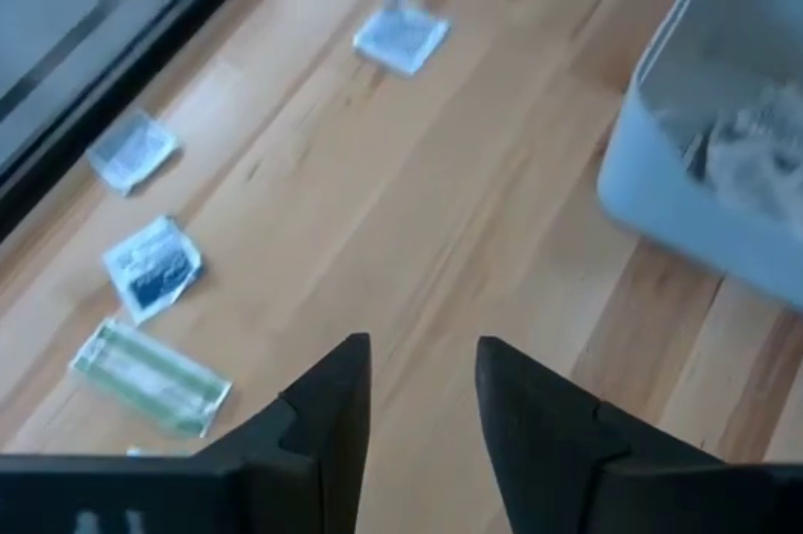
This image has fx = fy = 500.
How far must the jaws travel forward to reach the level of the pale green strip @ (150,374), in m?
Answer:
0.131 metres.
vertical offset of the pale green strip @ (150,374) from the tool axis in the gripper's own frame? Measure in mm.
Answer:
Down 82 millimetres.
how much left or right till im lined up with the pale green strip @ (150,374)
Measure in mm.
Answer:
Left 136 millimetres.
